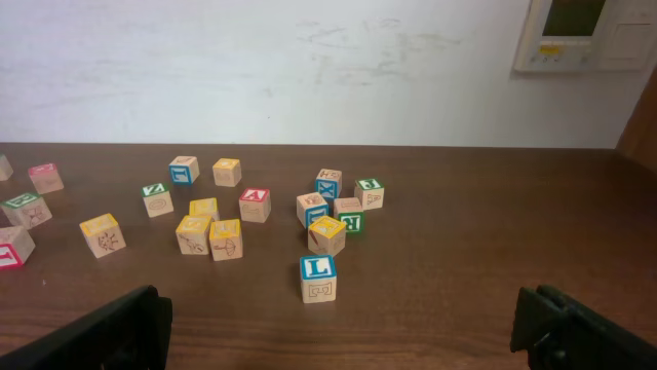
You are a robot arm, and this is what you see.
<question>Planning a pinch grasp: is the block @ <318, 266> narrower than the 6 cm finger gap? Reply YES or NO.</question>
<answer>YES.</answer>
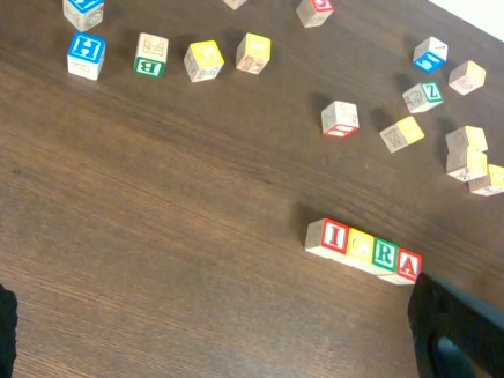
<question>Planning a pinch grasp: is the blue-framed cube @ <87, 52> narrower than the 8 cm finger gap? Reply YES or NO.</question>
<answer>YES.</answer>
